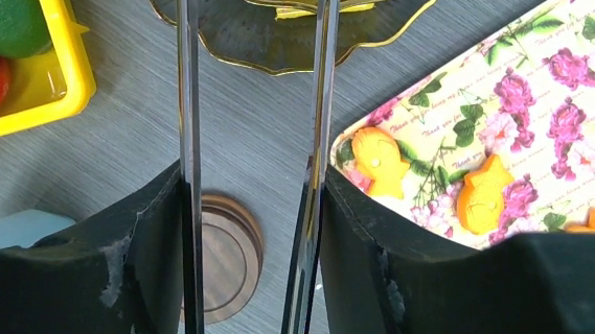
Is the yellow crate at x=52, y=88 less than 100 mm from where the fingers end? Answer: Nope.
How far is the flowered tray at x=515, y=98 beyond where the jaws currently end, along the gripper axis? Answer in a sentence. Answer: In the pointing direction, the distance still to close between the jaws and the flowered tray at x=515, y=98 is 5.6 in.
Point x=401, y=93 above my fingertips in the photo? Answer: Yep.
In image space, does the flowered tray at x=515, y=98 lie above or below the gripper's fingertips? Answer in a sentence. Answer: In the 2D image, the flowered tray at x=515, y=98 is above the gripper's fingertips.
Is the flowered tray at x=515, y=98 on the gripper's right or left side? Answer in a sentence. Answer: To bring the tool in line with the flowered tray at x=515, y=98, nudge it right.
